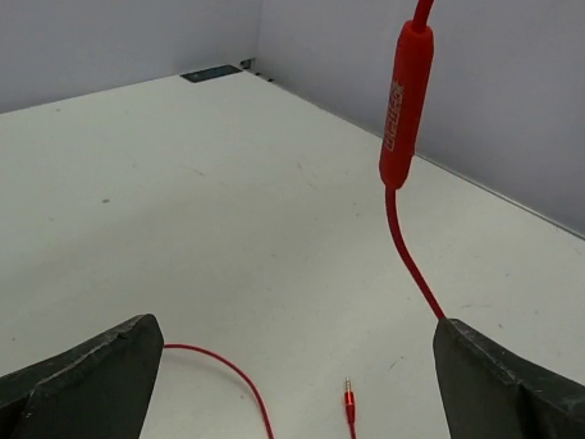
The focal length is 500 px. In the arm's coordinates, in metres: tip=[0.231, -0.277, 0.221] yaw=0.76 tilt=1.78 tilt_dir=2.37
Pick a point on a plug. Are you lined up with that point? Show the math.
Plug: at (348, 403)
Going straight down, the gripper lands: below the image
Gap right in the image ≈ 0.068 m
Gap up in the image ≈ 0.127 m
Image right, in the arm's axes = (cos(yaw), sin(yaw)) = (cos(0.76), sin(0.76)) = (0.725, 0.689)
Image up, in the arm's axes = (-sin(yaw), cos(yaw)) = (-0.689, 0.725)
Move = gap right × image right + gap up × image up = 0.068 × (0.725, 0.689) + 0.127 × (-0.689, 0.725) = (-0.038, 0.139) m
Goal = tip + move = (0.231, -0.277) + (-0.038, 0.139) = (0.193, -0.138) m
Distance to move = √((-0.038)² + 0.139²) = 0.144 m
Lined up (within 0.02 m)? 0.144 ≥ 0.02, so no
